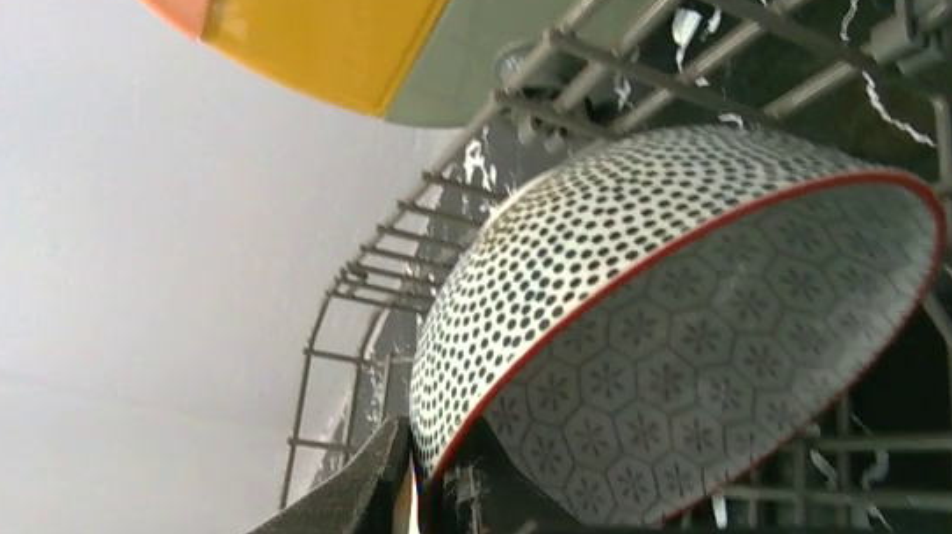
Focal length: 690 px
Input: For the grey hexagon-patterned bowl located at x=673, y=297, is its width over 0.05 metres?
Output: Yep
